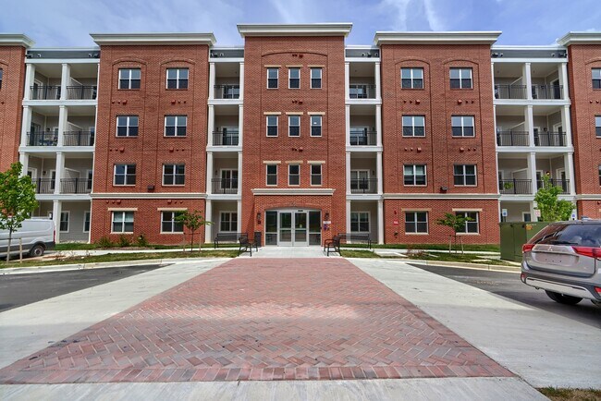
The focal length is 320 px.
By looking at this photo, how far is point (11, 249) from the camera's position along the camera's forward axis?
16.6 metres

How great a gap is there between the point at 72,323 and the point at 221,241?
2029 centimetres

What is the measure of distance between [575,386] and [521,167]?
96.6 ft

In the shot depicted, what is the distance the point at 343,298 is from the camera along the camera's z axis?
23.4 ft

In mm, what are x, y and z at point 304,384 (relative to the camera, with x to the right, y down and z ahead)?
(43, 1893, 3328)

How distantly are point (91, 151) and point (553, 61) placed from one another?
37.4 m

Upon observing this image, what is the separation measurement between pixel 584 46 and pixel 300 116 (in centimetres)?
2322

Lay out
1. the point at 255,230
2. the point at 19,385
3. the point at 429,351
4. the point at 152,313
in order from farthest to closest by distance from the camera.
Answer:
the point at 255,230, the point at 152,313, the point at 429,351, the point at 19,385

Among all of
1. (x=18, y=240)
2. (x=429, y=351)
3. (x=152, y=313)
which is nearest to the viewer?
(x=429, y=351)

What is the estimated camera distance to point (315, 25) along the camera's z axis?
82.8 feet

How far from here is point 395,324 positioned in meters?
5.29

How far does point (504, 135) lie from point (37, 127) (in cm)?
3976

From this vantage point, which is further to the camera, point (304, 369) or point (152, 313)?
point (152, 313)

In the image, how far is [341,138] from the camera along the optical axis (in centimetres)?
2500

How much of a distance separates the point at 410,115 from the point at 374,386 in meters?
25.2

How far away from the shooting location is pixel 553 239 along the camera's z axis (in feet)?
21.4

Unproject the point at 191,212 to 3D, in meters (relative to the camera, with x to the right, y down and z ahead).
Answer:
(-8.30, 0.88, 24.80)

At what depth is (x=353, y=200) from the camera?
85.6 ft

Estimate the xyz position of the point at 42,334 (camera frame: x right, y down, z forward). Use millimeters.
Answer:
(-3929, 2053, 4949)

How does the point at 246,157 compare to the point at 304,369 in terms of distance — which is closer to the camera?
the point at 304,369

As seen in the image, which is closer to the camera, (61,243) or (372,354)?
(372,354)

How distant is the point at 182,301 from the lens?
693 centimetres

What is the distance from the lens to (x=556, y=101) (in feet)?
84.0
